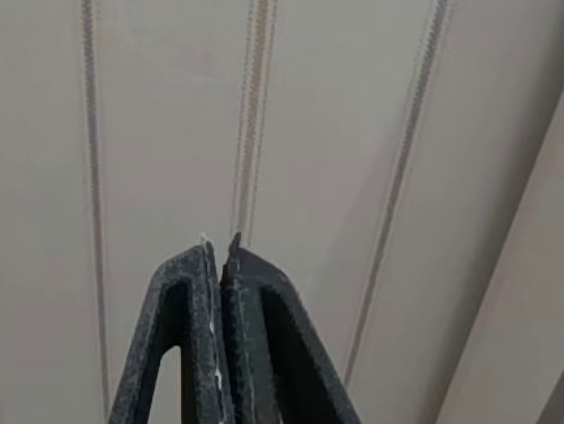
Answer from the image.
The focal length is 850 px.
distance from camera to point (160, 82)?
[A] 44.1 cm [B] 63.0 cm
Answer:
B
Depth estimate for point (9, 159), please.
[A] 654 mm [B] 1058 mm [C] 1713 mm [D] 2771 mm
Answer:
A
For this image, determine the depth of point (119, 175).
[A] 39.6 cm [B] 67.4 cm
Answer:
B
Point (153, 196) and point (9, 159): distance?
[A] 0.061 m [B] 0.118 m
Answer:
B
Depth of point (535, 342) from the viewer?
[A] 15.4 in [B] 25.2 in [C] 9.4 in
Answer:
B
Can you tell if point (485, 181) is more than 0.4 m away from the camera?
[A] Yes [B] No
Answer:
A
